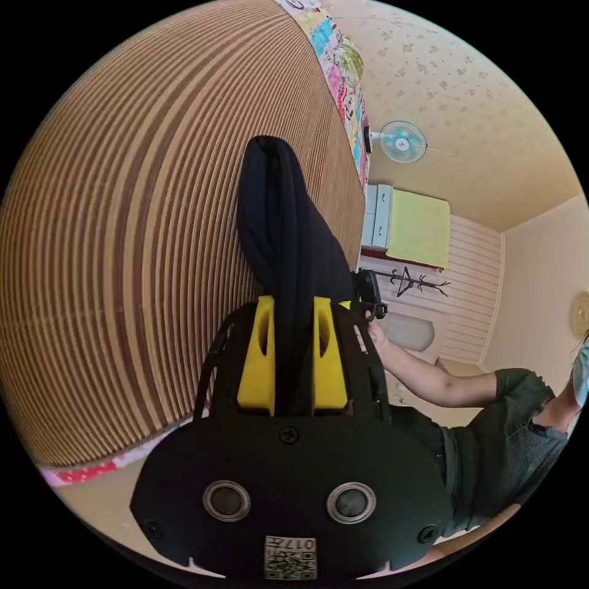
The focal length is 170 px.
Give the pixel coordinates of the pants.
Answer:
(284,227)

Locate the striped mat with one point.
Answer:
(124, 215)

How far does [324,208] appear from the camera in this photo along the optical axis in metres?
0.444
